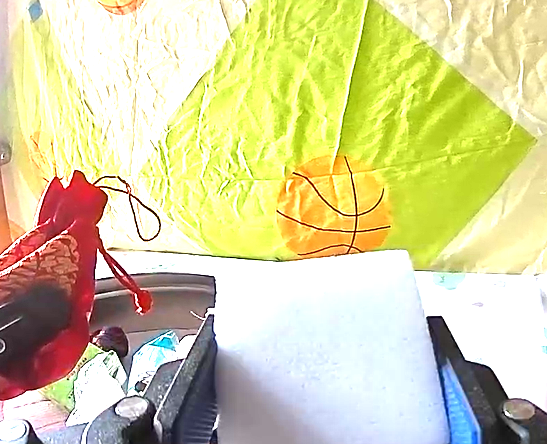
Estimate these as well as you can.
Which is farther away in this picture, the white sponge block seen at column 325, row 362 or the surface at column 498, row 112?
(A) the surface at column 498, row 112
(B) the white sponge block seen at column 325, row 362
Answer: (A) the surface at column 498, row 112
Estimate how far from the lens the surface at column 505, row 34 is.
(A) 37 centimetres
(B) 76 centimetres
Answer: (A) 37 centimetres
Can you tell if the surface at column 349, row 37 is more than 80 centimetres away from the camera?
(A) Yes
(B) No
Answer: (B) No
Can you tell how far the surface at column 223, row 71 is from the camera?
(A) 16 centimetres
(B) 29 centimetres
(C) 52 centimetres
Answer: (C) 52 centimetres
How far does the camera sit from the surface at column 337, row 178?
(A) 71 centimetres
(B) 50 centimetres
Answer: (B) 50 centimetres
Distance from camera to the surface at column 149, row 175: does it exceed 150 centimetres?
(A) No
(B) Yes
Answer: (A) No
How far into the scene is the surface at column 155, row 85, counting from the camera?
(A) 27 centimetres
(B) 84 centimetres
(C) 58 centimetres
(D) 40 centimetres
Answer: (C) 58 centimetres
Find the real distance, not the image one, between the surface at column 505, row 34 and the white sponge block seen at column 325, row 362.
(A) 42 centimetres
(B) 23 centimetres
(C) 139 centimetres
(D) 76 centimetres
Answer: (A) 42 centimetres
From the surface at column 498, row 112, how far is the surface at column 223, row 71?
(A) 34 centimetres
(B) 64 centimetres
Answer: (A) 34 centimetres
